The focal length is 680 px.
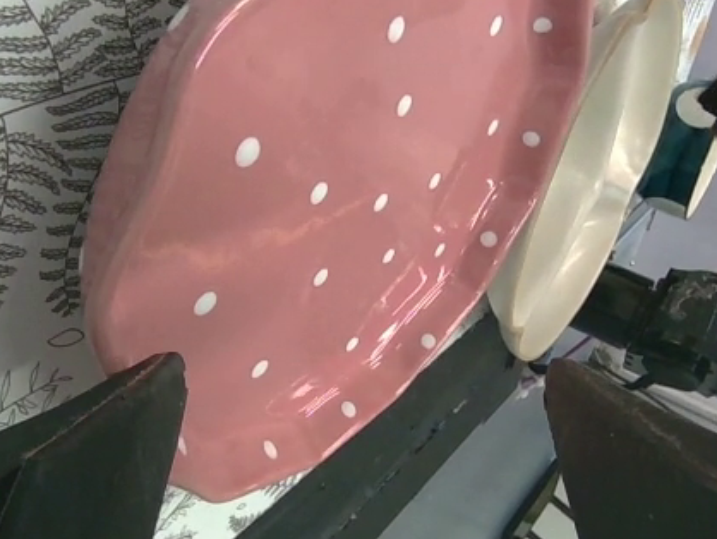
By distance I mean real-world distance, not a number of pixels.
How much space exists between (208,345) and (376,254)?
0.229ft

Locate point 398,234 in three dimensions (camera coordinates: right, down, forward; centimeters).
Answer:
(1.4, -1.2, 22.8)

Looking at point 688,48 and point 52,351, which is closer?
point 52,351

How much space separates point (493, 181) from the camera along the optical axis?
250mm

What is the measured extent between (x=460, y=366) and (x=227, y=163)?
29.2cm

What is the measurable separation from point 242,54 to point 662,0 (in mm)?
289

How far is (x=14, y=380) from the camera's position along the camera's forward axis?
0.150 m

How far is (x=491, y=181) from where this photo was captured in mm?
250

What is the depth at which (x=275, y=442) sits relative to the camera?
21.4cm

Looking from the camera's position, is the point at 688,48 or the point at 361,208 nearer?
the point at 361,208

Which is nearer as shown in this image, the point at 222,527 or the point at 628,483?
the point at 628,483

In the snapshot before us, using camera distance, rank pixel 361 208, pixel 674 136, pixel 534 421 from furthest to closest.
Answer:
pixel 534 421 → pixel 674 136 → pixel 361 208

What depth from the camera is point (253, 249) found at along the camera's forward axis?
0.174m

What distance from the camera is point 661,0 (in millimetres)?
341

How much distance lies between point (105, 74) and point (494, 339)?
356mm

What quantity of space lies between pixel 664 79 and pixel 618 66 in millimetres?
109

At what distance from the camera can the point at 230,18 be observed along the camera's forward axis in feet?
0.396

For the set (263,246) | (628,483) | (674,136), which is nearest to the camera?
(628,483)

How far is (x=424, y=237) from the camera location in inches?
9.50

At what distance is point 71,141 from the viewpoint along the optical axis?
0.139 metres

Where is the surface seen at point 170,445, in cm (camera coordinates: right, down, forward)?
(-4.0, 3.7, 14.1)

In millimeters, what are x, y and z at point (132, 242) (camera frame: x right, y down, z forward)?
(-43, -5, 129)

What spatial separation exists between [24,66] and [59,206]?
0.098ft
